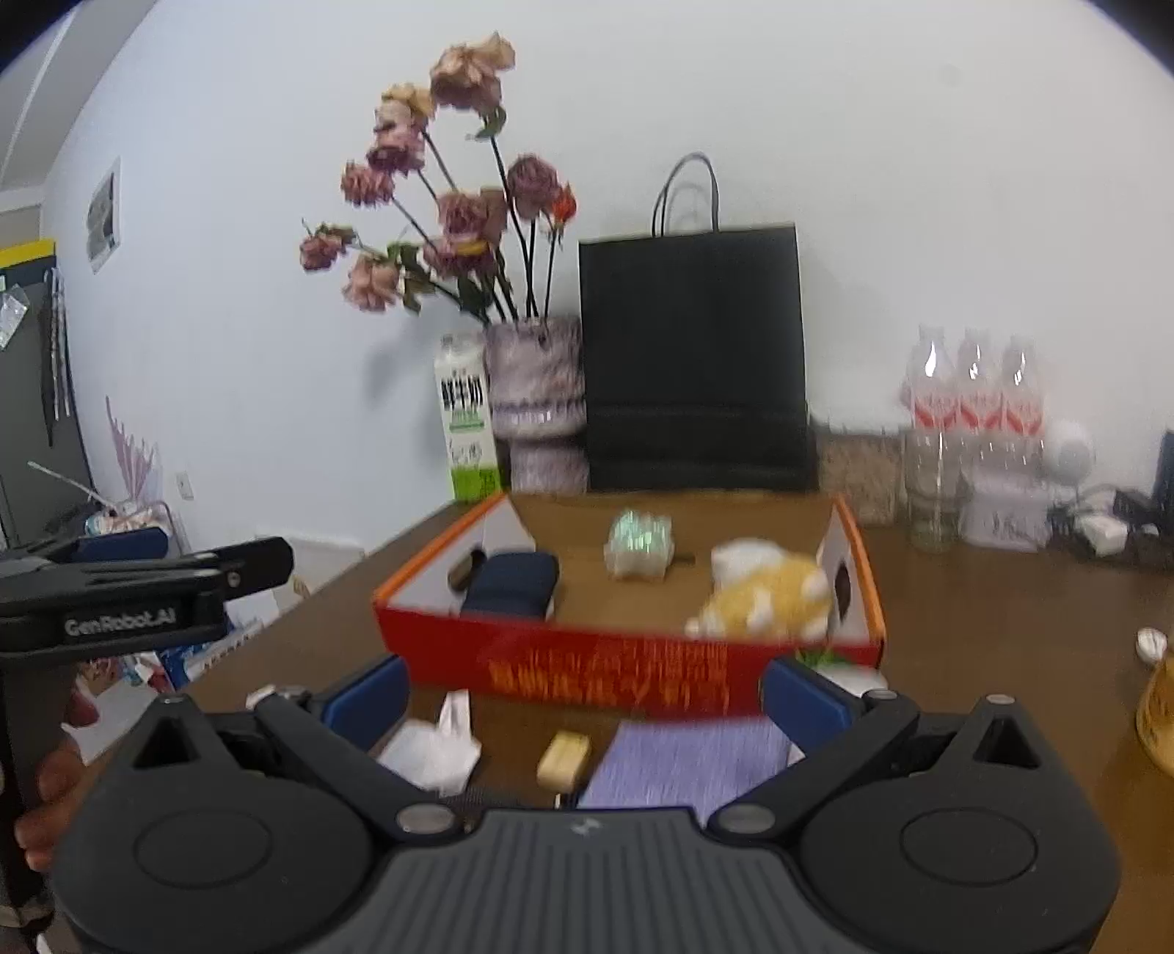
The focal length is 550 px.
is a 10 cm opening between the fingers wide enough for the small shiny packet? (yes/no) yes
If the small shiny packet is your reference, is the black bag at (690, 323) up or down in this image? up
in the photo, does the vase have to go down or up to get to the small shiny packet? down
